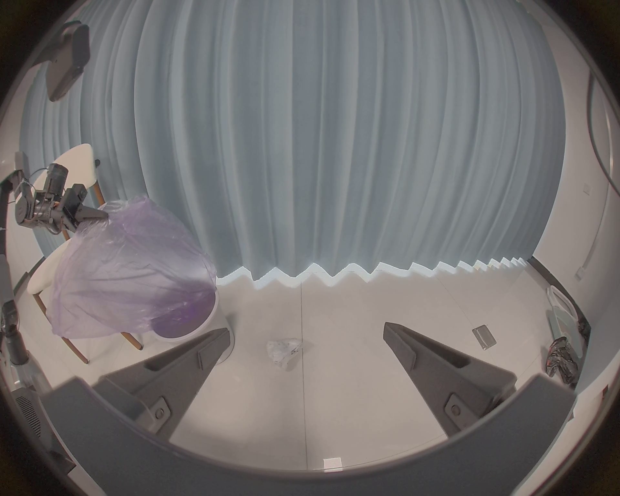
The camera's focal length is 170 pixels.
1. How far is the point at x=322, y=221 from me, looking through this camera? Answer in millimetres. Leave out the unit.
690
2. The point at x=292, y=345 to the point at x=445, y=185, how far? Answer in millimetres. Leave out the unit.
862
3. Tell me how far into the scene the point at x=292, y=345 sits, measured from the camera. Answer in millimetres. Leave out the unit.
502
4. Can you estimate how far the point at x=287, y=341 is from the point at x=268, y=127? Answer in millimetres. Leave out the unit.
734
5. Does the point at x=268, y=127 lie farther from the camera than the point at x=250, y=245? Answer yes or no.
No
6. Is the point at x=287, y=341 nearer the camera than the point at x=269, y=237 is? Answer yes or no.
Yes
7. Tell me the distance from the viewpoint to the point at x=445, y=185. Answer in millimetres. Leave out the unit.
558
